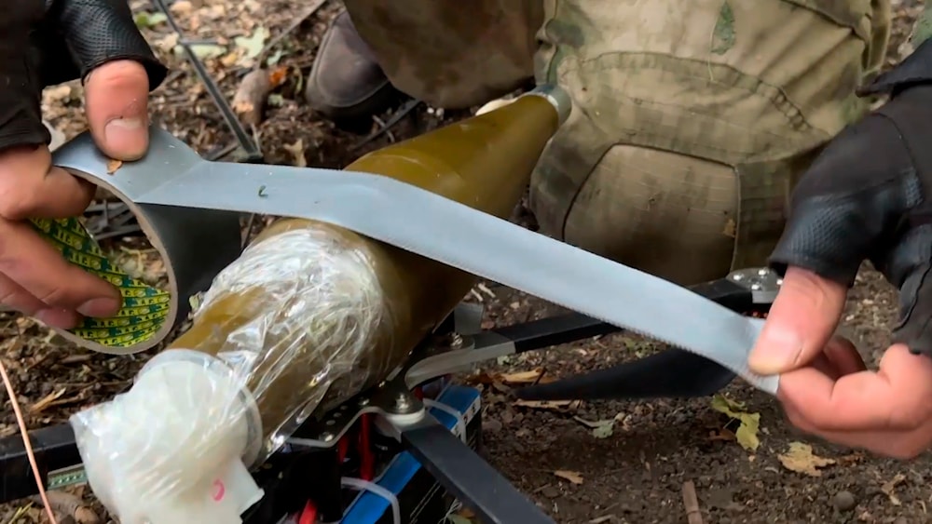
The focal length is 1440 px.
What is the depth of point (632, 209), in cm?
97.2
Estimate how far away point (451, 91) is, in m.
1.203
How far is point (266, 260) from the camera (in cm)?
71.3
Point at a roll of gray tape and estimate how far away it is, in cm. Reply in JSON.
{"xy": [407, 228], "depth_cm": 72.5}
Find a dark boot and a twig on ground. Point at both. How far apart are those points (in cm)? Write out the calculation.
Dark boot: pixel (347, 76), depth ≈ 130.1 cm
Twig on ground: pixel (387, 125), depth ≈ 131.9 cm
Difference across the image ≈ 5.5 cm
Depth difference = 131.9 - 130.1 = 1.8 cm
Total distance = √(difference across the image² + depth difference²) = √(5.5² + 1.8²) = 5.8 cm
